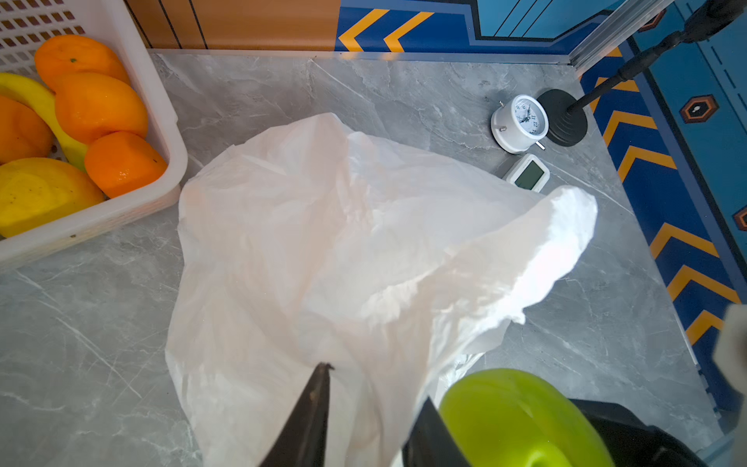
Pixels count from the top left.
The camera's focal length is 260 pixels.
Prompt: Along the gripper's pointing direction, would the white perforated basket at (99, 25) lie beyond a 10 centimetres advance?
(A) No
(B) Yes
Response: (B)

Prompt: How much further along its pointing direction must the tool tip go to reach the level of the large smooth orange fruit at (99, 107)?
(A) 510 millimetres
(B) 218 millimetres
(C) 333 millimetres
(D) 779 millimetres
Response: (B)

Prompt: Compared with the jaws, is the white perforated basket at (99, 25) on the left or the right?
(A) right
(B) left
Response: (B)

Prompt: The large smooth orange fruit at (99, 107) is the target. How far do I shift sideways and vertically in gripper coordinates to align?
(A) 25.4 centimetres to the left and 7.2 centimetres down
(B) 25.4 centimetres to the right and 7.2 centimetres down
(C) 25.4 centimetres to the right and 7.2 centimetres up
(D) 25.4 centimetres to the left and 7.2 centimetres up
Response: (D)

